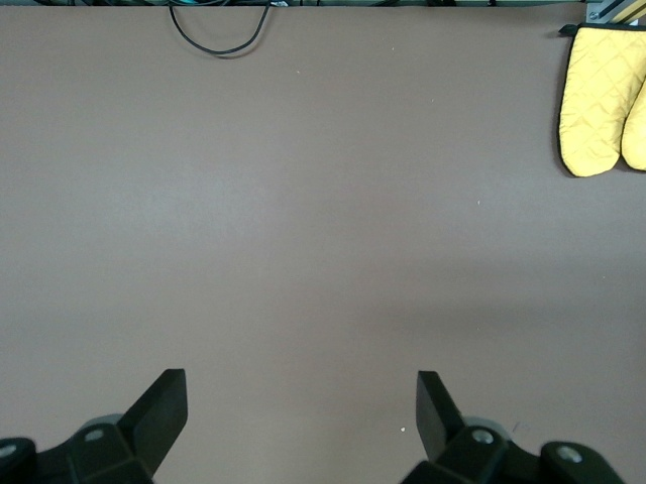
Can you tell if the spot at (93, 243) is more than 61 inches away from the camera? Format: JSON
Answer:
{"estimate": false}
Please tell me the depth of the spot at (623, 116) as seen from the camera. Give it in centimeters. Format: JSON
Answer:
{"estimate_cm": 61.1}
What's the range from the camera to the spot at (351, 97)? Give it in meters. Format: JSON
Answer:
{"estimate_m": 0.625}
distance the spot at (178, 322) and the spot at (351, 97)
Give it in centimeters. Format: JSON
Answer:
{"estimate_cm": 46.0}
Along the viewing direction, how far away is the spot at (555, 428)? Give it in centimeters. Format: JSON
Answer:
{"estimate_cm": 64.3}
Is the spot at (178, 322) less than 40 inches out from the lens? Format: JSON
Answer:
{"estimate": true}
